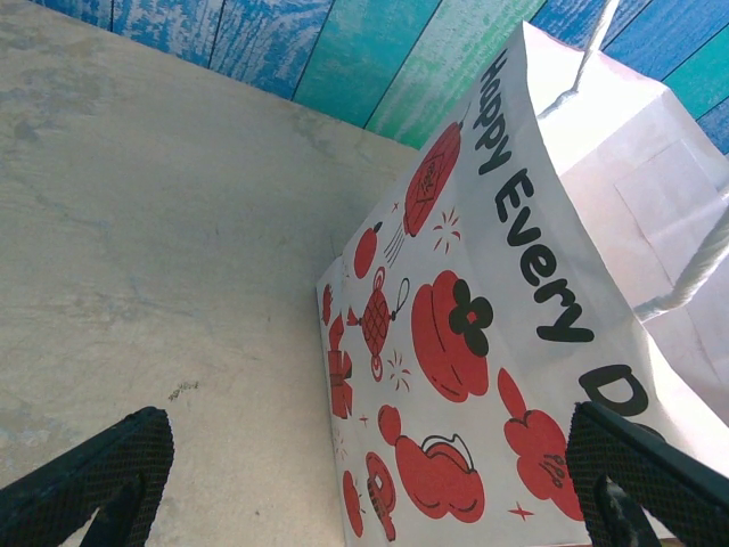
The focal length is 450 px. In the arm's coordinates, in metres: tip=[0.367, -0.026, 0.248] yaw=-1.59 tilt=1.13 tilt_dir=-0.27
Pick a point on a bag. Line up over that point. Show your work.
Bag: pixel (476, 316)
Where the gripper would land: (193, 523)
Offset right in the image ≈ 0.063 m
Offset up in the image ≈ 0.058 m
Image right, in the arm's axes = (cos(yaw), sin(yaw)) = (cos(-1.59), sin(-1.59)) = (-0.019, -1.000)
Image up, in the arm's axes = (-sin(yaw), cos(yaw)) = (1.000, -0.019)
Move = offset right * image right + offset up * image up = 0.063 * (-0.019, -1.000) + 0.058 * (1.000, -0.019) = (0.057, -0.064) m
Goal = tip + move = (0.367, -0.026) + (0.057, -0.064) = (0.424, -0.090) m
Length of the move = sqrt(0.057^2 + (-0.064)^2) = 0.086 m
Already lined up (within 0.02 m)? 0.086 >= 0.02, so no
